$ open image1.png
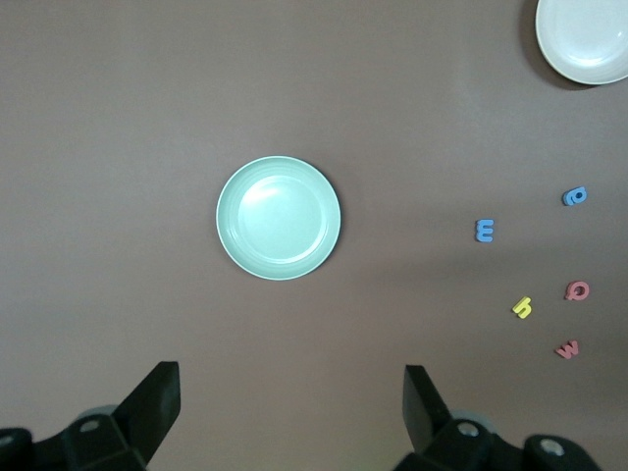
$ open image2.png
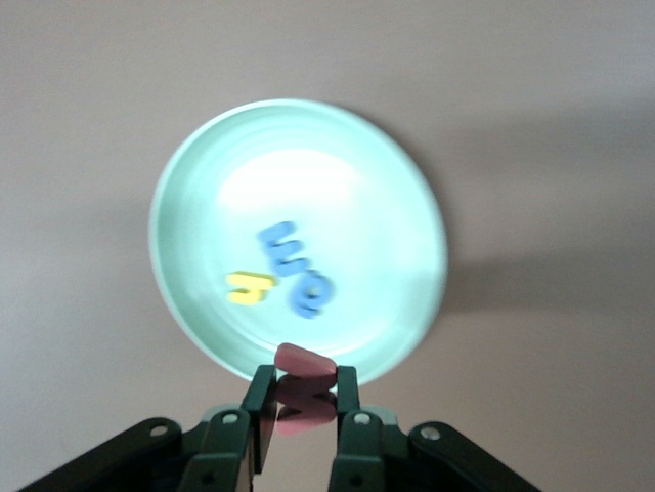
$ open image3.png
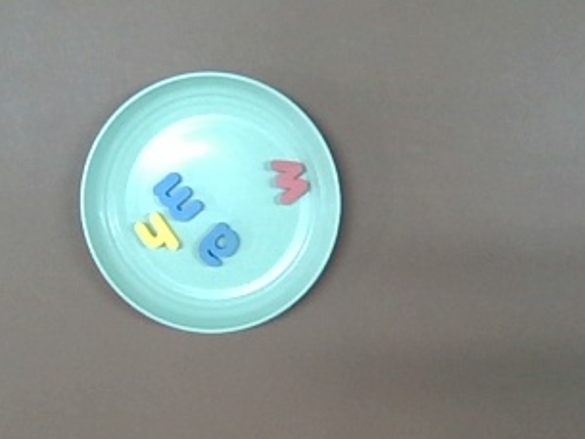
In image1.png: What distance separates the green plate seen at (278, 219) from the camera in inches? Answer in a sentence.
The camera is 24.6 in from the green plate seen at (278, 219).
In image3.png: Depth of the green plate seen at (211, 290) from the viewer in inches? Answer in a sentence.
I'd say 23.2 in.
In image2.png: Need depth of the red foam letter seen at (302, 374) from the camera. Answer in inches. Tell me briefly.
Somewhere near 5.7 in.
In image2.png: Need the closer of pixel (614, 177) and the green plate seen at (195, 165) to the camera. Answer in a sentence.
That would be pixel (614, 177).
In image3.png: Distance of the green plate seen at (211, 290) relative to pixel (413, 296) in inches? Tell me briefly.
Around 6.4 in, point to point.
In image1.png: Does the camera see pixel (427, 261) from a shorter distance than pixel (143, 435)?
no
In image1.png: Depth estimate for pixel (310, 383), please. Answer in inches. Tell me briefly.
Somewhere near 26.4 in.
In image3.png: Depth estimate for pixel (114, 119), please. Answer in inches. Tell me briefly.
22.3 in from the camera.
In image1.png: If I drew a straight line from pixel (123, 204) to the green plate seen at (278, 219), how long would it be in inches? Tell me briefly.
10.3 in or so.
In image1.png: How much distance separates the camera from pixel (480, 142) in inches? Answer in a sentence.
The camera is 24.2 in from pixel (480, 142).
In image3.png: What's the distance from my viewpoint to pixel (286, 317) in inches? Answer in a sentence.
It's 23.8 in away.
